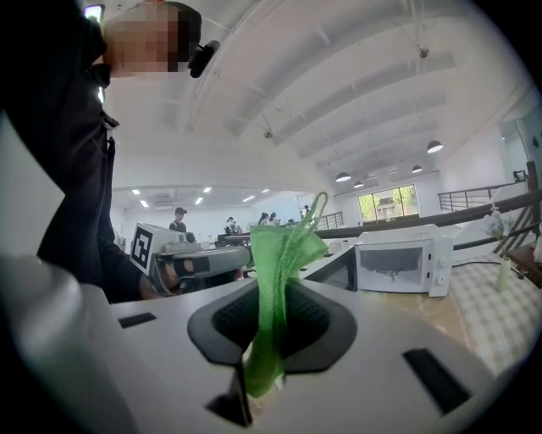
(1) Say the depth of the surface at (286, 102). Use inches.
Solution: Looking through the camera, the surface at (286, 102) is about 93.2 inches away.
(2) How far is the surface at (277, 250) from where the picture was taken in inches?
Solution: From where the picture was taken, the surface at (277, 250) is about 3.9 inches away.
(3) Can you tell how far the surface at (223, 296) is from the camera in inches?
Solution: In camera coordinates, the surface at (223, 296) has a depth of 2.7 inches.
